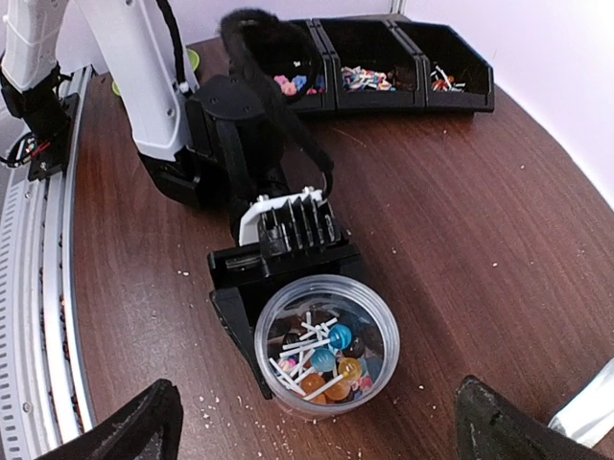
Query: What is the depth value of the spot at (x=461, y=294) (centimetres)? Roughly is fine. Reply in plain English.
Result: The spot at (x=461, y=294) sits 29 cm from the camera.
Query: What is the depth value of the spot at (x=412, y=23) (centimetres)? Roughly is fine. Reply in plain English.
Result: The spot at (x=412, y=23) sits 44 cm from the camera.
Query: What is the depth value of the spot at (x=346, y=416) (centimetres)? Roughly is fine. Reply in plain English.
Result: The spot at (x=346, y=416) sits 23 cm from the camera.
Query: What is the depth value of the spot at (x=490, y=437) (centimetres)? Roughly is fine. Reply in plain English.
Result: The spot at (x=490, y=437) sits 7 cm from the camera.
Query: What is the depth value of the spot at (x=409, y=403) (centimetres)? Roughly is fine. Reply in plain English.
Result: The spot at (x=409, y=403) sits 23 cm from the camera.
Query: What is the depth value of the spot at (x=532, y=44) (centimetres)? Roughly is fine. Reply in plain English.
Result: The spot at (x=532, y=44) sits 41 cm from the camera.
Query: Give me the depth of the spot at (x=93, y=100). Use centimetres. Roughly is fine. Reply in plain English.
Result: The camera's distance to the spot at (x=93, y=100) comes out to 44 cm.
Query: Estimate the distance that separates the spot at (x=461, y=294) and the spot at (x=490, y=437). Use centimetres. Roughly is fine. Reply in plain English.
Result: Straight-line distance, the spot at (x=461, y=294) to the spot at (x=490, y=437): 24 cm.
